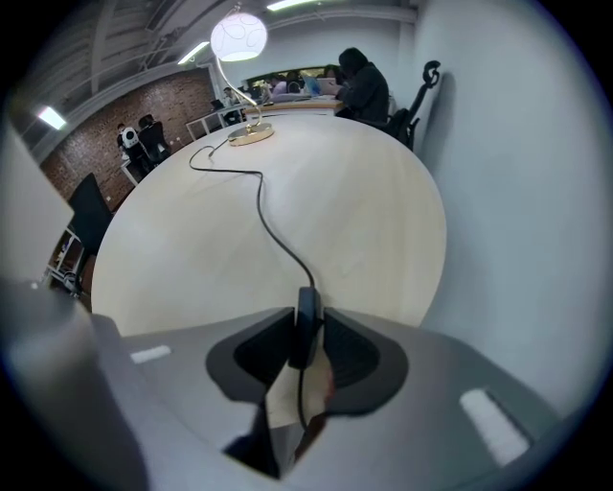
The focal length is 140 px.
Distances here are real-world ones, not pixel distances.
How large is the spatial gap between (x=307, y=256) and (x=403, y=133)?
128.1 centimetres

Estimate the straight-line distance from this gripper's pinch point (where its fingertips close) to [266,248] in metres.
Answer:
0.075

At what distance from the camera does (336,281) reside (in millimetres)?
129

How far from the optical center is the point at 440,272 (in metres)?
0.123

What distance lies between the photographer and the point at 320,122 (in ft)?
1.461

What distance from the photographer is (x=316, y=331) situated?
9.9cm

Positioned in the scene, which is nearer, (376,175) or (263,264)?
(263,264)

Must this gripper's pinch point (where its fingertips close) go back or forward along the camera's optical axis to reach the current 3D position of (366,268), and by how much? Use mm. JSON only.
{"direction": "forward", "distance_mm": 27}

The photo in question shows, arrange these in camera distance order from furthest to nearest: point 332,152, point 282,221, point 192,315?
1. point 332,152
2. point 282,221
3. point 192,315

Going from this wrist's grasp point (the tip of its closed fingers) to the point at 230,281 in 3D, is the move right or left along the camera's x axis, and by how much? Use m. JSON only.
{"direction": "left", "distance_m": 0.072}

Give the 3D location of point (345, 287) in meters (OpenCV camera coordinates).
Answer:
(0.033, 0.041, 0.125)

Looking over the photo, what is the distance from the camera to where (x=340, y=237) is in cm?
15.6

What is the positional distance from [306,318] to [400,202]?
19.3cm

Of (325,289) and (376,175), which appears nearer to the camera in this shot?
(325,289)

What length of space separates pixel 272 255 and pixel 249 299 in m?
0.049

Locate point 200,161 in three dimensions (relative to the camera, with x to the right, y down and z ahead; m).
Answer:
(-0.312, -0.231, 0.330)

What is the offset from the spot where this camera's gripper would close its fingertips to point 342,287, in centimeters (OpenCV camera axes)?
(3.7, -1.2, 1.9)

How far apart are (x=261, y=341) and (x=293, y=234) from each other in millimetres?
113

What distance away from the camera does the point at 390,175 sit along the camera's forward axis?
8.74 inches

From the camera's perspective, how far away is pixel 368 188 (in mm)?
202

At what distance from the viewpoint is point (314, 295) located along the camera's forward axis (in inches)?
4.24

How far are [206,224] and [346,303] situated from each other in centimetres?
20.4

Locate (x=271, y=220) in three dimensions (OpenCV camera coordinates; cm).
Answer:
(-4.6, -2.7, 17.6)

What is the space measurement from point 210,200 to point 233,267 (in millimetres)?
146

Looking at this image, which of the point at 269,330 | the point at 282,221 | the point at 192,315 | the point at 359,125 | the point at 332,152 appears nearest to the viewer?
the point at 269,330

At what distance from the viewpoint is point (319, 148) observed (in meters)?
0.295

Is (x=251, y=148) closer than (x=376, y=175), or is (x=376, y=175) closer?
(x=376, y=175)
